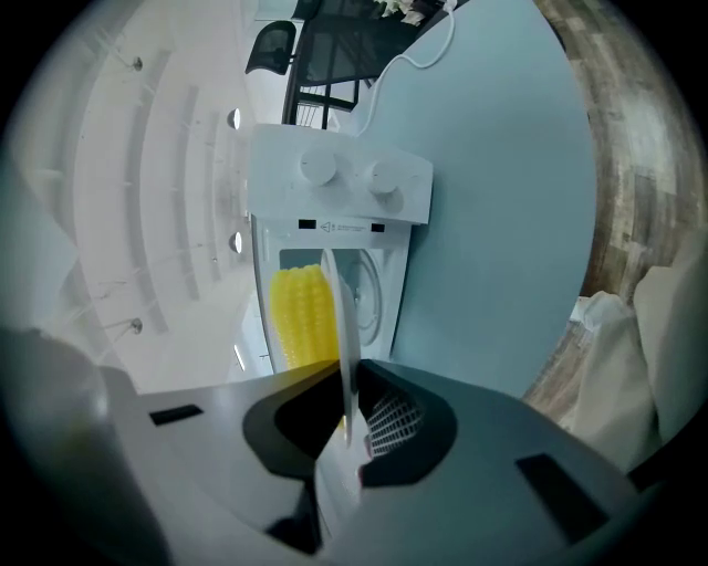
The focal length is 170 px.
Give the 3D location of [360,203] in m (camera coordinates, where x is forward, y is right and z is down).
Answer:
(0.188, 0.006, -0.091)

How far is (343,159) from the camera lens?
0.158 metres

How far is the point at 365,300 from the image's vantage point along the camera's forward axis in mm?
361

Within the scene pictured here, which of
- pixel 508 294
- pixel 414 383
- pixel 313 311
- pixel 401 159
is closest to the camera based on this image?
pixel 414 383

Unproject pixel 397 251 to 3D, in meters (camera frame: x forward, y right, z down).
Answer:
(0.266, 0.070, -0.047)

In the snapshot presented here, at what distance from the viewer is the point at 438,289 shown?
0.786 ft

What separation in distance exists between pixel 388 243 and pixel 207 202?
548.1 centimetres

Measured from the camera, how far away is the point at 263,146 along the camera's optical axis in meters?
0.125

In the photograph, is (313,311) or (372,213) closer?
(313,311)

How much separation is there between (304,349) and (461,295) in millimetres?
205

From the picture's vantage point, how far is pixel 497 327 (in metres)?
0.157

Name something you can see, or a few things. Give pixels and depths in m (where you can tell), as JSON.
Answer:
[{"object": "corn", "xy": [301, 315], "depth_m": 0.108}, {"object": "microwave", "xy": [344, 182], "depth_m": 0.171}, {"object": "plate", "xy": [341, 322]}]

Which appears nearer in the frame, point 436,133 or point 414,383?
point 414,383

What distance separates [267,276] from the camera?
201 mm

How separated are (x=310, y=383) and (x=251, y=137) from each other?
209 millimetres

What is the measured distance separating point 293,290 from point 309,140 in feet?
0.498

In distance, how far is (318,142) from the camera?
0.141 meters

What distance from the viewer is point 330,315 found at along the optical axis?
10.9cm
